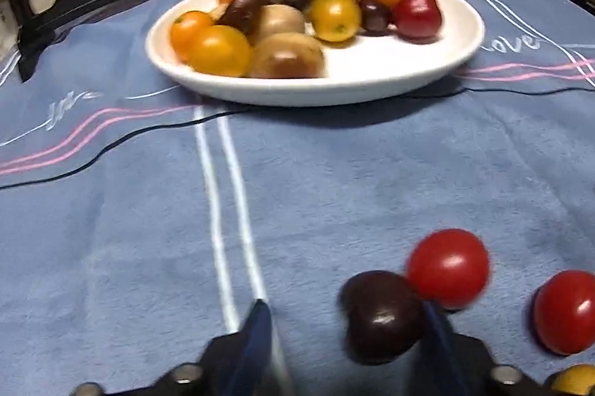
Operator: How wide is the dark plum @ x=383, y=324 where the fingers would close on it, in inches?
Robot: 1 in
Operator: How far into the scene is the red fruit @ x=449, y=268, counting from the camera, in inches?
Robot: 5 in
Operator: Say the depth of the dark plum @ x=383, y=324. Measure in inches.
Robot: 4 in
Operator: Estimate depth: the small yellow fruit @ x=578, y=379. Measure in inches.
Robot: 4 in
